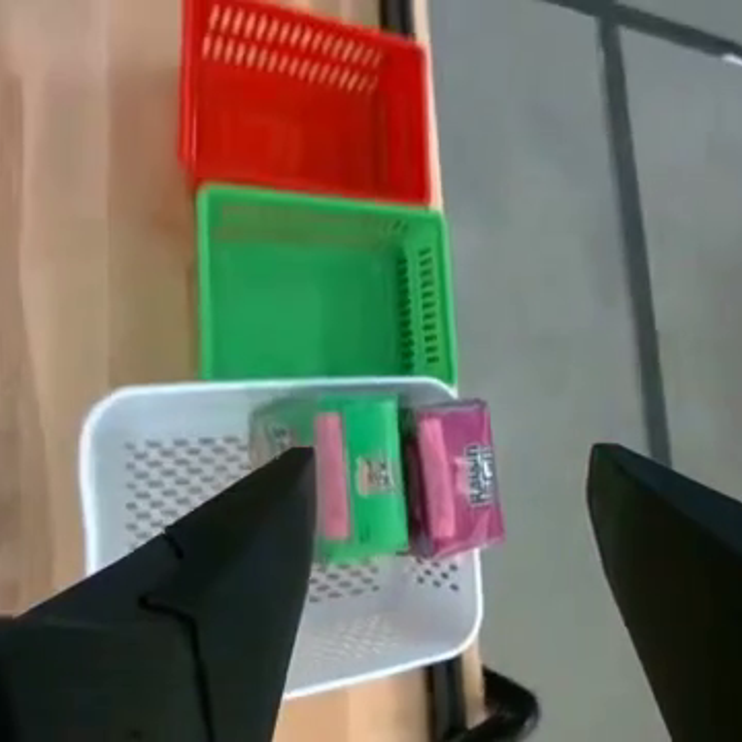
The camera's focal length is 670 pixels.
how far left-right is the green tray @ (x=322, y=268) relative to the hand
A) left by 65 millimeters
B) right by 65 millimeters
A)
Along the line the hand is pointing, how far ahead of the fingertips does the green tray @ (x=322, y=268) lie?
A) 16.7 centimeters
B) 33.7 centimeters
B)
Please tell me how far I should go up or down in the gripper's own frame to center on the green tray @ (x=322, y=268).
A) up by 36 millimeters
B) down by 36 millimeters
B)
